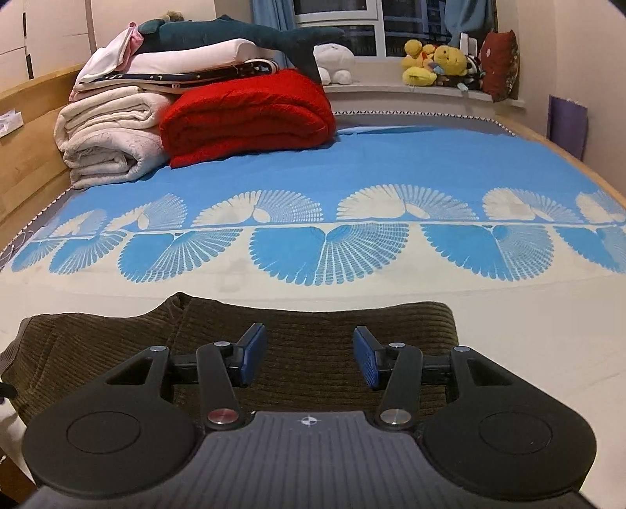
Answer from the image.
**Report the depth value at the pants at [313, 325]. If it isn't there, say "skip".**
Roughly 314 mm

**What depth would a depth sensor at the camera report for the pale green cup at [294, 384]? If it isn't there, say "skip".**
skip

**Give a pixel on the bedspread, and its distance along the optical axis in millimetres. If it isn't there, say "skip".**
[391, 165], 727 mm

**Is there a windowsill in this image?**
Yes

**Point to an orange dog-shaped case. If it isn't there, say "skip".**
skip

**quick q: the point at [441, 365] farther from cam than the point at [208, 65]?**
No

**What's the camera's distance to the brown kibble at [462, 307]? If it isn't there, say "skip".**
skip

